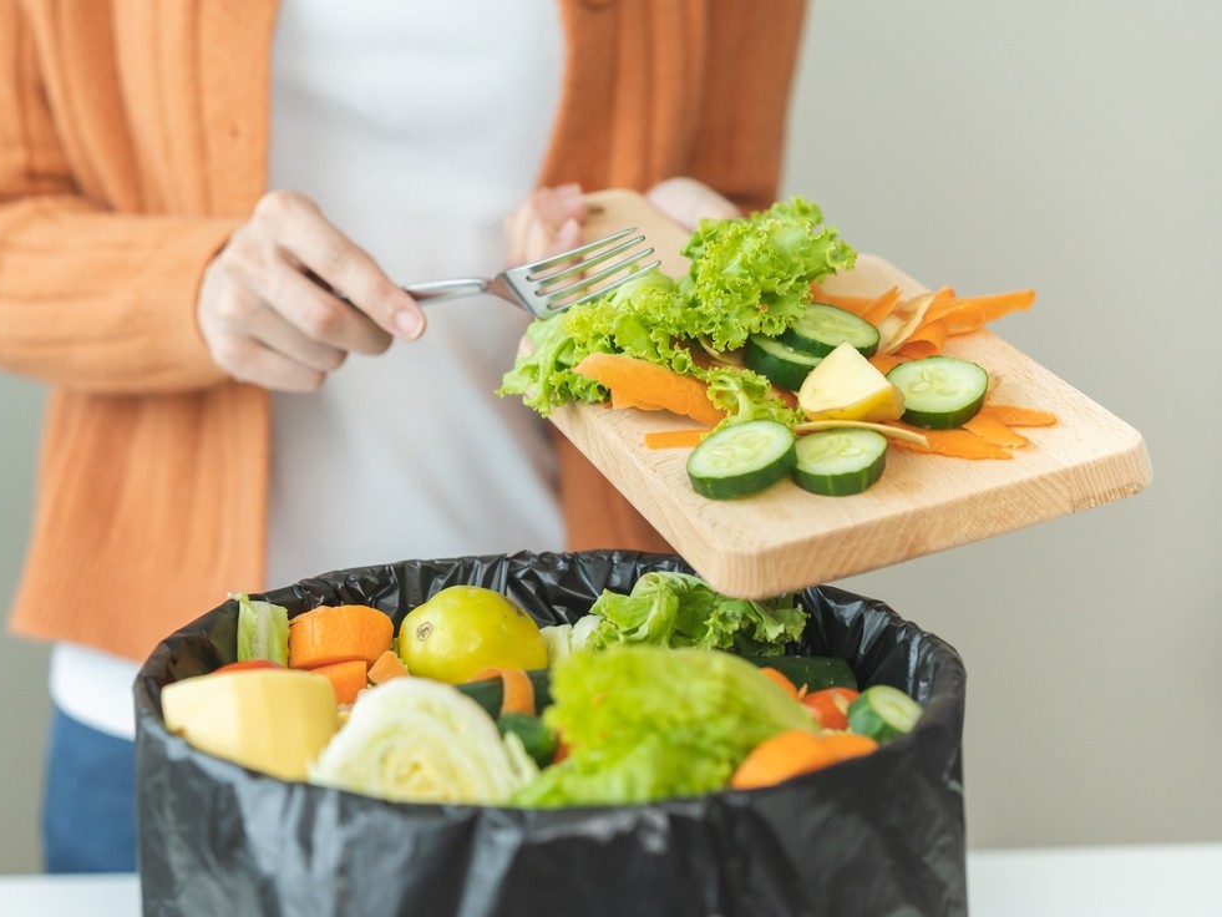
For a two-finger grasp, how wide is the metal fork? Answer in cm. About 3 centimeters across.
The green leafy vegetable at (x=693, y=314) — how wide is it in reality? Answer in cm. 8 centimeters, roughly.
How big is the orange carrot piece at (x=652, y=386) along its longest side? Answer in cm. Somewhere around 6 centimeters.
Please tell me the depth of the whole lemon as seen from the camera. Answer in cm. Its depth is about 90 centimeters.
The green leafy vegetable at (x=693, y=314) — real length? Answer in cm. Best guess, 17 centimeters.
